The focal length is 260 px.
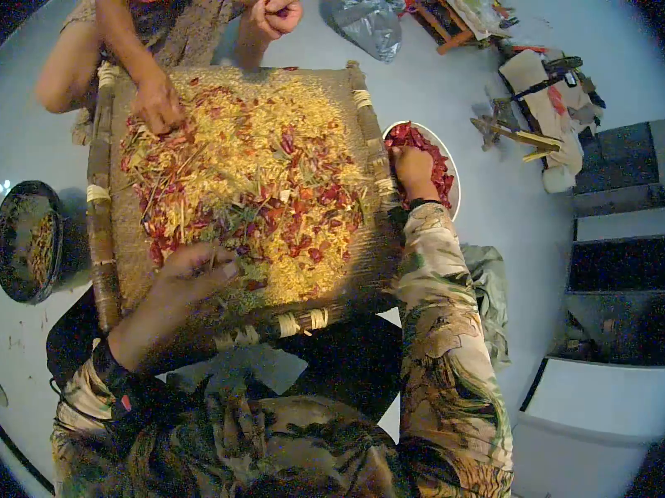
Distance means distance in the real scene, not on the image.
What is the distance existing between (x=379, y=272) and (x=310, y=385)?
24.3 cm

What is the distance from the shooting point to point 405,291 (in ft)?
1.147

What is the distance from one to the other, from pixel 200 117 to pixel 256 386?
50.4 cm

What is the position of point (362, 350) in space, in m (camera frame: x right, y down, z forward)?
(0.053, 0.178, 0.420)

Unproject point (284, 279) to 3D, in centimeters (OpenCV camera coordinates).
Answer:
(-8.9, 5.8, 47.0)

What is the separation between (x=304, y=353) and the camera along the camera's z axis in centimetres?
39.1

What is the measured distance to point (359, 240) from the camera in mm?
511

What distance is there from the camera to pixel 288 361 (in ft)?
1.234

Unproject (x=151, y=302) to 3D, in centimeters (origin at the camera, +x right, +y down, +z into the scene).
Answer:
(-30.2, 9.0, 34.4)

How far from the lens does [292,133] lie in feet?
1.562

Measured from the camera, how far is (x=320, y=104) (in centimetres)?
52.7

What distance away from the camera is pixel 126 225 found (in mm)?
332

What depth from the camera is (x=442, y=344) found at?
241 mm

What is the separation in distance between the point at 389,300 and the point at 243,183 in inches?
13.30

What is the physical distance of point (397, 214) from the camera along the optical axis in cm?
48.7
